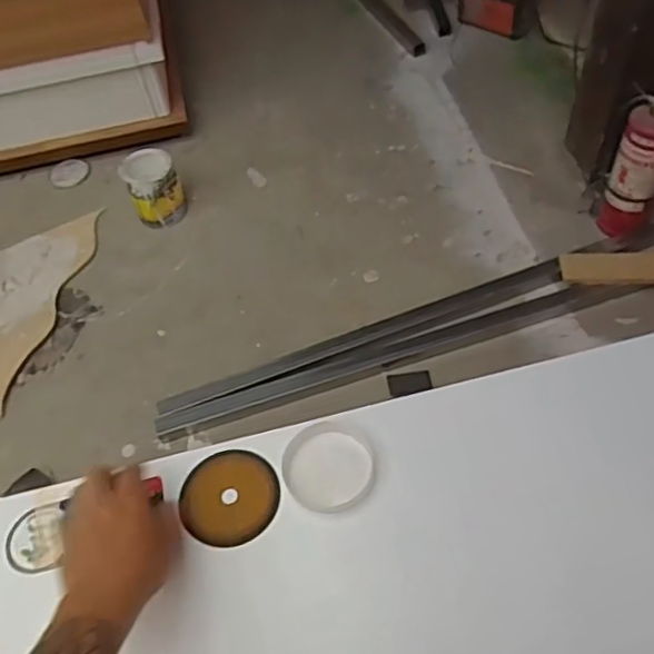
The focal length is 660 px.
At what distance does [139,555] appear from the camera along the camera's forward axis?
53.6cm

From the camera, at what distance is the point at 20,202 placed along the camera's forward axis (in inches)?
90.88

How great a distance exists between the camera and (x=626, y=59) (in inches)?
64.81

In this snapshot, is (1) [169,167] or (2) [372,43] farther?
(2) [372,43]

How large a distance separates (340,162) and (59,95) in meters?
1.009

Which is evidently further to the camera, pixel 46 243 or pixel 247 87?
pixel 247 87

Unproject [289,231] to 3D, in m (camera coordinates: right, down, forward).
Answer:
(-0.116, -0.295, 2.057)

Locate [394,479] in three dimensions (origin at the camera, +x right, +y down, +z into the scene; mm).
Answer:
(68, 154, 668)

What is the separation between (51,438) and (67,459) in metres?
0.085

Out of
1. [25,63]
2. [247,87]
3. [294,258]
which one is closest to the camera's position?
[294,258]

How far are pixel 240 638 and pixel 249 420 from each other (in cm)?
113.6

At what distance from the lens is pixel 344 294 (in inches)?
74.83

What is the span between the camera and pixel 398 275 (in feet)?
6.358

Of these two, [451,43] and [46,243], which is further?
[451,43]

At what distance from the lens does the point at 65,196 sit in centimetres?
231.9

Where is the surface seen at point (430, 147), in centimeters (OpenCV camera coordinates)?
(35.4, -61.1, 225.6)

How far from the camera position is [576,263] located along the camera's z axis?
181.9 cm

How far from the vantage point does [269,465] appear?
2.235 ft

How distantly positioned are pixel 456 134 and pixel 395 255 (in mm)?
564

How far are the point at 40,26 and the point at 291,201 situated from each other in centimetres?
96.0

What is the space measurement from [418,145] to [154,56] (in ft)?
3.028

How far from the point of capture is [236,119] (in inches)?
95.48

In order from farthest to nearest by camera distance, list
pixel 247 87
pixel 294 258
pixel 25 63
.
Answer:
pixel 247 87
pixel 25 63
pixel 294 258
